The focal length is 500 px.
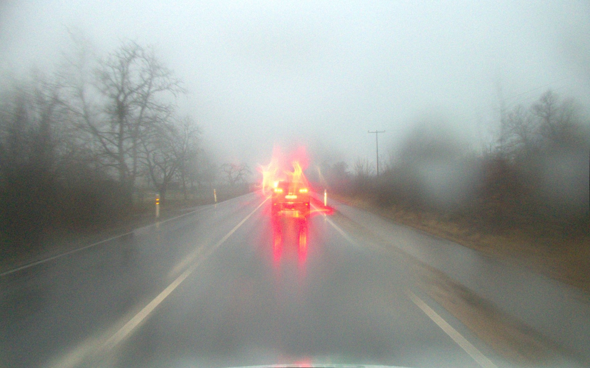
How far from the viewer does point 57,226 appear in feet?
61.8

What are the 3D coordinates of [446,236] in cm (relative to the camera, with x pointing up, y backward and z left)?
(-172, -1607, -473)

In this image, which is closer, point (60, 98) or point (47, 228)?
point (47, 228)

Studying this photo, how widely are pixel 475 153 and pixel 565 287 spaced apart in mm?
8901

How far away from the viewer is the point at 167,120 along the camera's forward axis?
30.6m

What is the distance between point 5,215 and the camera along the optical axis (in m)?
15.6

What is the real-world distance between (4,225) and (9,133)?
10.1ft

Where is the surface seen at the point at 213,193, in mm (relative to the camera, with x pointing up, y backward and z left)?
(-1057, -41963, 7313)

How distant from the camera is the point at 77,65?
86.0 ft

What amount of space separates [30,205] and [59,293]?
327 centimetres

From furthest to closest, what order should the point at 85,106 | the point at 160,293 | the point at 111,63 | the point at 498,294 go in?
the point at 111,63
the point at 85,106
the point at 498,294
the point at 160,293

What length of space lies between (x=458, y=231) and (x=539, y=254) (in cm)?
551

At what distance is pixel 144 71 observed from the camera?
26.6 metres

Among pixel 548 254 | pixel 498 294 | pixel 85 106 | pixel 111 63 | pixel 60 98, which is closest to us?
pixel 498 294

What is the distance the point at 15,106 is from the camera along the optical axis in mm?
16076

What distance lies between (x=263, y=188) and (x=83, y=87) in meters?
12.5

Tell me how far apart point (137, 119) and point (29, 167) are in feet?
31.8

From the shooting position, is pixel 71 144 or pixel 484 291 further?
pixel 71 144

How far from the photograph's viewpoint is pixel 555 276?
30.9 feet

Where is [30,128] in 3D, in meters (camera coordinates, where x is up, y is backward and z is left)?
(1.70, -16.88, 9.15)

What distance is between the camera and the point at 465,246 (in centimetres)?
1396

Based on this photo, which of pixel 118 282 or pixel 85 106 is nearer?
pixel 118 282

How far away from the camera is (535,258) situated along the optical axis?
11.5 meters
